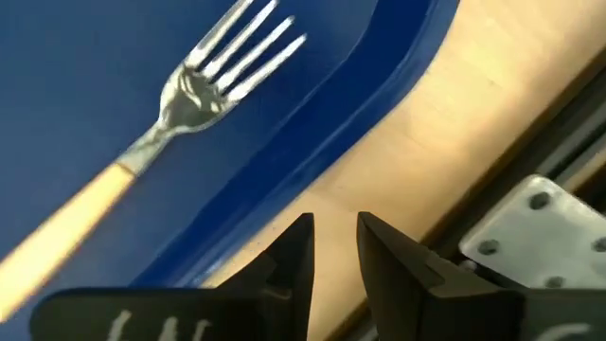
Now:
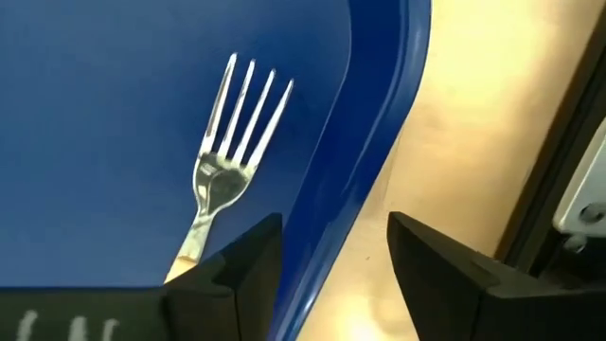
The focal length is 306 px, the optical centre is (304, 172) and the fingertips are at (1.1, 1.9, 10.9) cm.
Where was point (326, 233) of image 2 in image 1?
[270, 197]
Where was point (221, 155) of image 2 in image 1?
[205, 75]
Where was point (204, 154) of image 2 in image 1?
[190, 66]
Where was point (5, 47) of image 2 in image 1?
out of view
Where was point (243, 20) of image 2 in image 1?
out of view
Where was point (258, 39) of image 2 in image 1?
out of view
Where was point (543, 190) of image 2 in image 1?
[461, 218]
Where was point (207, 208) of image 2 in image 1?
[167, 125]
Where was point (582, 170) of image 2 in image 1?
[496, 210]
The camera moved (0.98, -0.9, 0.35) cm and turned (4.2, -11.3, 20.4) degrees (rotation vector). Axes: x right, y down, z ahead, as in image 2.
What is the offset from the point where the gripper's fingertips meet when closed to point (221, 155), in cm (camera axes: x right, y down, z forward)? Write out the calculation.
Match in image 1: (205, 75)
Lens distortion: small
Without the rotation = (205, 75) rotated by (-4.2, 11.3, -20.4) degrees = (247, 130)
Shift in x = 247 - 221 = 26 px
Pixels from centre = 247 - 304 = -57 px
Depth = (focal length * move right - pixels from centre * move ahead) / shift = (306 * 0.98 - (-57) * 0.35) / 26 = (299.88 - (-19.95)) / 26 = 319.83 / 26 = 12.3 cm
Right of the camera = (x - centre x) * depth / focal length = (221 - 304) * 12.3 / 306 = -3.3 cm
Down from the camera = (y - centre y) * depth / focal length = (155 - 172) * 12.3 / 306 = -0.7 cm
From the fingertips = (right, down, depth) - fingertips = (-3.3, -0.7, 12.3) - (1.1, 1.9, 10.9) = (-4.4, -2.6, 1.4) cm
Would the fingertips close on that exact spot? no
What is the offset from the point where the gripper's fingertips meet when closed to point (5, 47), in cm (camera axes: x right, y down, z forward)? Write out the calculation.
Match in image 1: out of view, so can't triangulate
Depth by eye ≈ 10.9 cm
Right of the camera ≈ -10.8 cm
Down from the camera ≈ -4.5 cm
From the fingertips = (right, down, depth) - fingertips = (-10.8, -4.5, 10.9) - (1.1, 1.9, 10.9) = (-11.9, -6.4, 0.0) cm
Would the fingertips close on that exact spot? no
